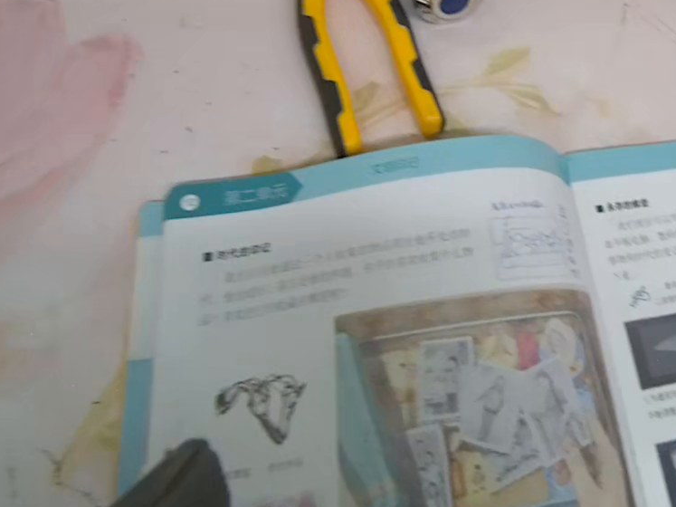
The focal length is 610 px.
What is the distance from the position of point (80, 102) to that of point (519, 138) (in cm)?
19.3

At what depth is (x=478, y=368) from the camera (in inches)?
9.54

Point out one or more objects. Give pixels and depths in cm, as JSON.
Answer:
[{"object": "book", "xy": [456, 255], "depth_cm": 25.7}]

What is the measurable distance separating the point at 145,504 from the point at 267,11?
0.836 feet

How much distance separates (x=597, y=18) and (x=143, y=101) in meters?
0.22

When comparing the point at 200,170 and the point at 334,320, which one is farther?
the point at 200,170

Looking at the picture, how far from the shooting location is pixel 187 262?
274mm

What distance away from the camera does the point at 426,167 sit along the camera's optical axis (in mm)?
264

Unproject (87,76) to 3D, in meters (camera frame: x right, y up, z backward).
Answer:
(-0.107, 0.077, -0.306)

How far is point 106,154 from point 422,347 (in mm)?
154

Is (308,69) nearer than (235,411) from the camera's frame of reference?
No

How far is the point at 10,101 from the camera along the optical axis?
30.5 cm

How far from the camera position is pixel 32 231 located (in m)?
0.29

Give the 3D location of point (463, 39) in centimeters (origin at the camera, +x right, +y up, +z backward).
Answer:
(6.1, 10.0, -29.2)

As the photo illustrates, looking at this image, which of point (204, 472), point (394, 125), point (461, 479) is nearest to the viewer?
point (204, 472)

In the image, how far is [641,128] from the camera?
0.27 m

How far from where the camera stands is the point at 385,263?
260 millimetres

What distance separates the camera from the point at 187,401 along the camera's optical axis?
259mm
